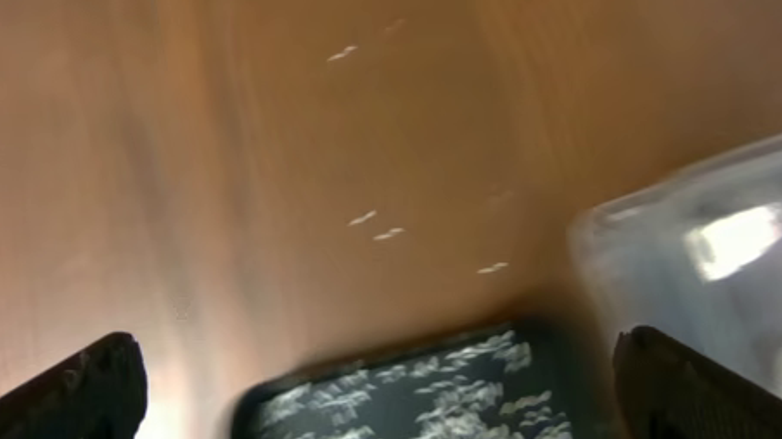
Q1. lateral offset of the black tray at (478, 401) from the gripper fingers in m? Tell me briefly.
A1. 0.059 m to the right, roughly.

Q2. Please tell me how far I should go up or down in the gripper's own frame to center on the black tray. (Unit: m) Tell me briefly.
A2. A correction of 0.193 m down.

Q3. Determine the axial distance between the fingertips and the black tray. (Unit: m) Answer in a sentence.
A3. The black tray is 0.157 m ahead.

